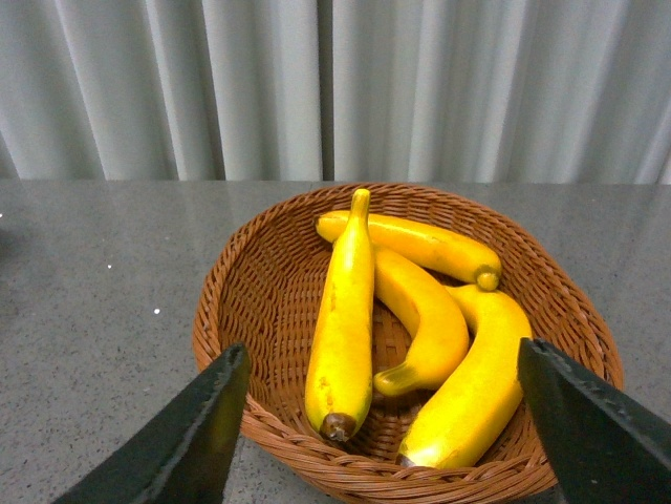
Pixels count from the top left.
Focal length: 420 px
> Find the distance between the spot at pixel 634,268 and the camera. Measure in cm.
42.2 centimeters
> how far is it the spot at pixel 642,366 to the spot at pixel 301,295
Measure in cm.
26.9 centimeters
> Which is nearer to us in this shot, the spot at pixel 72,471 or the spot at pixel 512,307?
the spot at pixel 72,471
